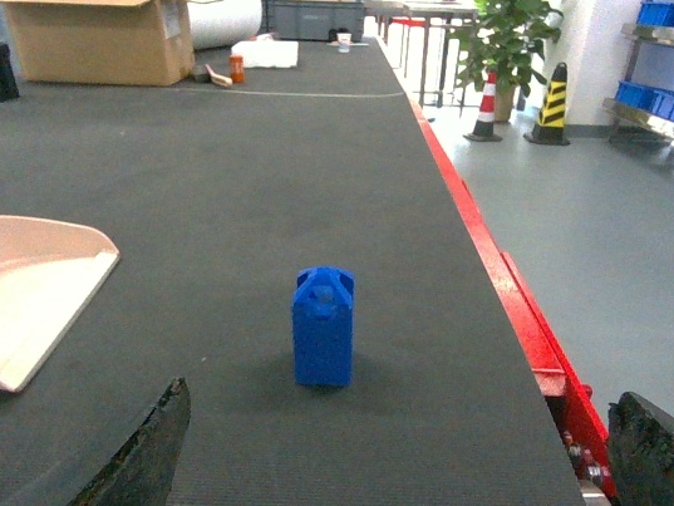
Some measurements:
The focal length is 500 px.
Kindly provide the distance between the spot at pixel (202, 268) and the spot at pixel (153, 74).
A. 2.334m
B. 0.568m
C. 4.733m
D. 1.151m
D. 1.151m
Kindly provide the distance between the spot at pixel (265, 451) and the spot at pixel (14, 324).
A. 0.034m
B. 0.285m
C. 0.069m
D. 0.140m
B. 0.285m
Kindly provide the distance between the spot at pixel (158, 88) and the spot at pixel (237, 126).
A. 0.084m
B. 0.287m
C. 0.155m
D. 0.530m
D. 0.530m
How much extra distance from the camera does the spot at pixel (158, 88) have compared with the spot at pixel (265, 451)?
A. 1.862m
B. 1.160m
B. 1.160m
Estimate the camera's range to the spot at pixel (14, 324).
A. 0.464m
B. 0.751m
A. 0.464m
